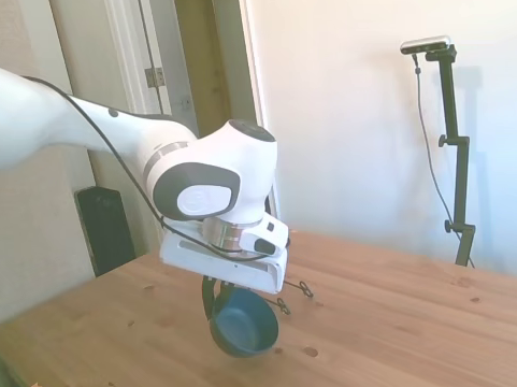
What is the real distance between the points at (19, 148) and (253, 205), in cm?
28.6
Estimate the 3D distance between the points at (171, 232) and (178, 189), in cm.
15.8
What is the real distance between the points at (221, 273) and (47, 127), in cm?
32.8
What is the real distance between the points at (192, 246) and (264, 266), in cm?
11.4
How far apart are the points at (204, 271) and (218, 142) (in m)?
0.228
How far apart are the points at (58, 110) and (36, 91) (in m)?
0.053
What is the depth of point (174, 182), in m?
0.503
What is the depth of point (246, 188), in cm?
56.7
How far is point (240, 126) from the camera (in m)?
0.556
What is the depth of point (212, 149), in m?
0.533
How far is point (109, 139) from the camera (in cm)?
55.8
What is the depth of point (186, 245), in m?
0.645
